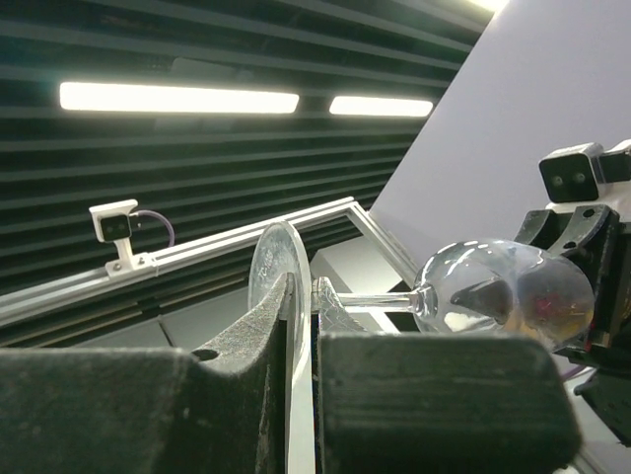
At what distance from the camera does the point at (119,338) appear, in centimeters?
277.9 cm

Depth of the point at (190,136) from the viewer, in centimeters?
210.4 cm

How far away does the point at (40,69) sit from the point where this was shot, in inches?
57.2 in

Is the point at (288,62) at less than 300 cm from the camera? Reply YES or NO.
YES

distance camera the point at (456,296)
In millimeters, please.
187 mm

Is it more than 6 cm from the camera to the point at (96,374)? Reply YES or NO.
NO

